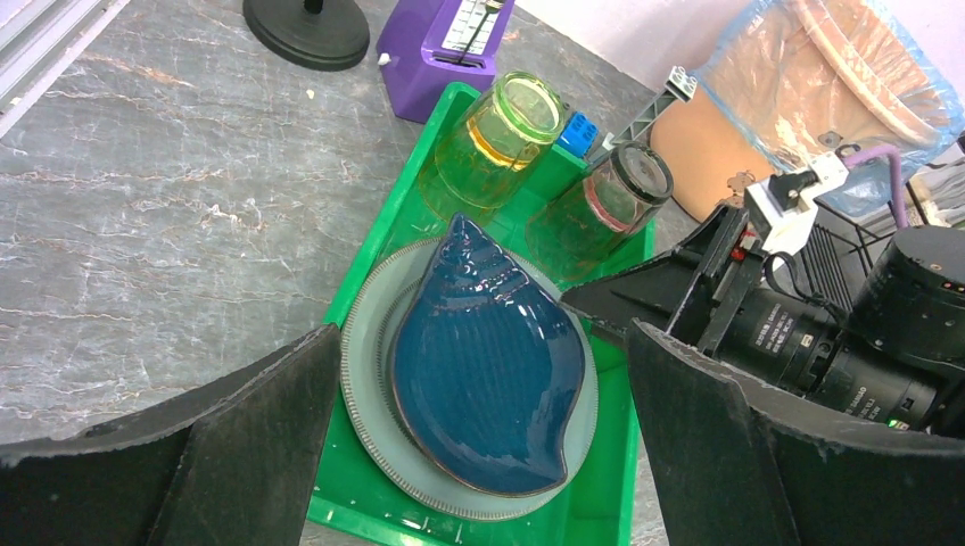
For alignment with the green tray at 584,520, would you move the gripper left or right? The green tray at 584,520? right.
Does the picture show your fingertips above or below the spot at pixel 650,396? In the picture, the fingertips are above the spot at pixel 650,396.
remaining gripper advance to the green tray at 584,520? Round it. Estimated 1 cm.
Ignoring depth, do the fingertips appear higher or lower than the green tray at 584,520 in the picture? The fingertips are higher in the picture.
